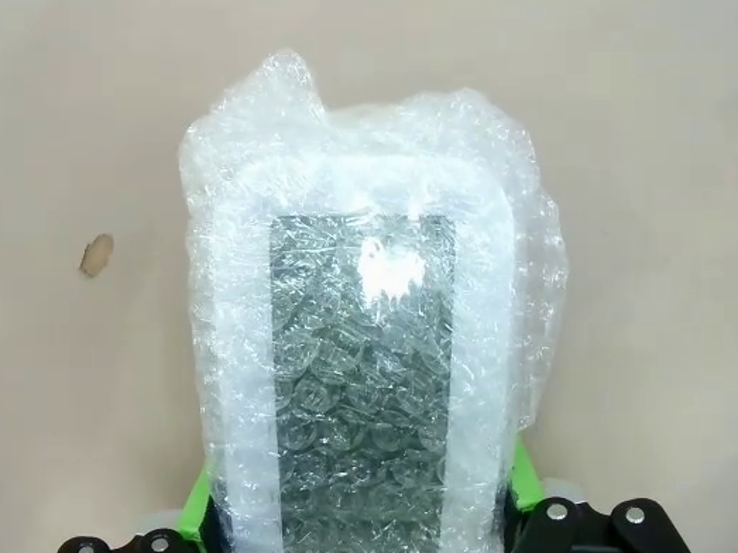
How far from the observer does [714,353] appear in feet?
0.57

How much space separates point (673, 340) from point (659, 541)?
0.11 meters

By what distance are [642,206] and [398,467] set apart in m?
0.13

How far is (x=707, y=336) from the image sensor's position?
0.17m

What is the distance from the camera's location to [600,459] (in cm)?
17.3

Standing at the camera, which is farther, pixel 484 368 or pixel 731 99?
pixel 731 99

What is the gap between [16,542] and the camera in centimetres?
16.2

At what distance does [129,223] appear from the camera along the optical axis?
0.15m

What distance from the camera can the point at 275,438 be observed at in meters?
0.11

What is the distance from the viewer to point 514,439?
0.11m

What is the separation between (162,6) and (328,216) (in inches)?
4.33

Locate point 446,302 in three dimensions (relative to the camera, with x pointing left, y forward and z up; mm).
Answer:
(-16, 106, -5)

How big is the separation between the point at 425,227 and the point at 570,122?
3.56 inches

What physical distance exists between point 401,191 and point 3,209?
0.15 meters

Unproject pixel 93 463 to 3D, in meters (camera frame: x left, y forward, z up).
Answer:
(0.101, 0.161, -0.069)

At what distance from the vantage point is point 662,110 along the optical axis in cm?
16.1

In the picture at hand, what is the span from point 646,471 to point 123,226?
0.713 feet

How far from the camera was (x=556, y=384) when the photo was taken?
16.8cm

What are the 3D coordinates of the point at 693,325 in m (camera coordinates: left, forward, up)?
(-0.127, 0.170, -0.017)

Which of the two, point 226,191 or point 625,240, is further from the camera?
point 625,240

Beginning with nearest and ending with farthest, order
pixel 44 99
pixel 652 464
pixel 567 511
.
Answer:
pixel 567 511
pixel 44 99
pixel 652 464

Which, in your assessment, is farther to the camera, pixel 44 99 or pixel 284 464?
pixel 44 99

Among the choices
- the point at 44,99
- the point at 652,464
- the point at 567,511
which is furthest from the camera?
the point at 652,464
